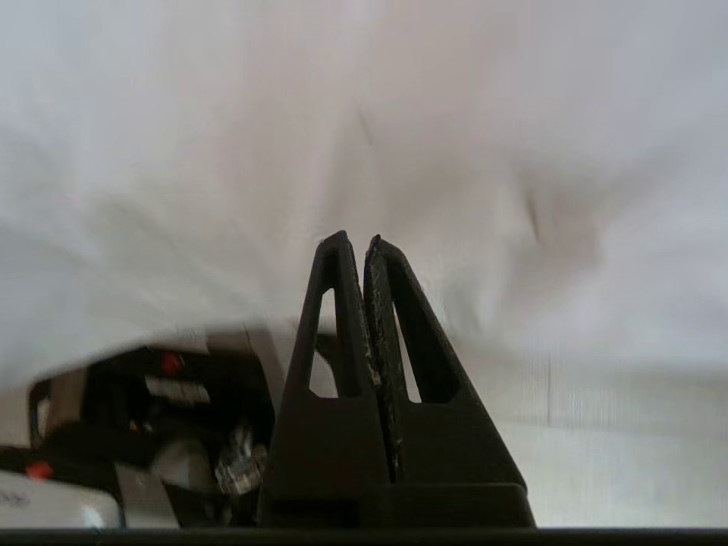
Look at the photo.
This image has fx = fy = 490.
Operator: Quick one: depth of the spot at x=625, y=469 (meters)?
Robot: Roughly 0.800 m.
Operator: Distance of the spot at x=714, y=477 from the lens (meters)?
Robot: Roughly 0.772 m.
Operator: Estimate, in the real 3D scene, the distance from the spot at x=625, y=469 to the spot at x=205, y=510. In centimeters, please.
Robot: I'd say 67.4 cm.
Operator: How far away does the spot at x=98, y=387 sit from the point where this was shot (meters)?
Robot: 0.725 m or so.
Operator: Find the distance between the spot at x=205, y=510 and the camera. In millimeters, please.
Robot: About 428 mm from the camera.
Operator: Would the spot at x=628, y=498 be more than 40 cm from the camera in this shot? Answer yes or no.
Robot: yes
